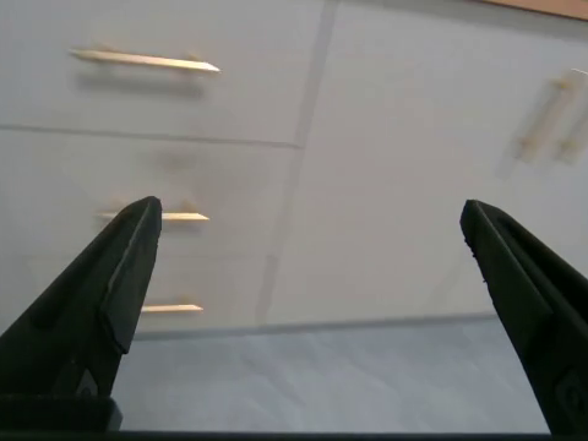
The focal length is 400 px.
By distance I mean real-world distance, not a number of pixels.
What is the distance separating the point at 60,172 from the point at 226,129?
225 mm

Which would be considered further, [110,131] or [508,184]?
[508,184]

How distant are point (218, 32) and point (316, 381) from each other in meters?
0.747

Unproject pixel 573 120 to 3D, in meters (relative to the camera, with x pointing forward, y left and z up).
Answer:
(0.655, -0.453, 0.162)

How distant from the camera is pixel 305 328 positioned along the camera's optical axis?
0.974 metres

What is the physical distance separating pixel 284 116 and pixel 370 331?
2.168 feet

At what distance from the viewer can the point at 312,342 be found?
959 mm

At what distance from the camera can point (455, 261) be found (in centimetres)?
88.9

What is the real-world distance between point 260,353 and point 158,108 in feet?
2.030

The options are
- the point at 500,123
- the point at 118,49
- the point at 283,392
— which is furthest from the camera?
the point at 283,392

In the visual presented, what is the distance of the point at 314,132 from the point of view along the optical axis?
1.881ft

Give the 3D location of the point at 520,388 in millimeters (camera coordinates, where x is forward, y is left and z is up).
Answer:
(1004, -561, -419)

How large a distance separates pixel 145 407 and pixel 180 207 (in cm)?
44.9

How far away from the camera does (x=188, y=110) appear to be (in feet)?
1.651

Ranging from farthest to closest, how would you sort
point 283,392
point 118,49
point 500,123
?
point 283,392, point 500,123, point 118,49

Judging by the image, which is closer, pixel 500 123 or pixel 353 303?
pixel 500 123

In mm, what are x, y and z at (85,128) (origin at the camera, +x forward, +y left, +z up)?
(485, 257, 114)

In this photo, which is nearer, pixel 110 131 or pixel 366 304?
pixel 110 131

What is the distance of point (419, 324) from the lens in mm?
1052

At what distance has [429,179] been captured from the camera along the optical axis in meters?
0.692

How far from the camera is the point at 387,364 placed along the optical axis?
96.7 centimetres

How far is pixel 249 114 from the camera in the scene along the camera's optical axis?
0.528 metres

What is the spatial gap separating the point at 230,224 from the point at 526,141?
1.680 ft
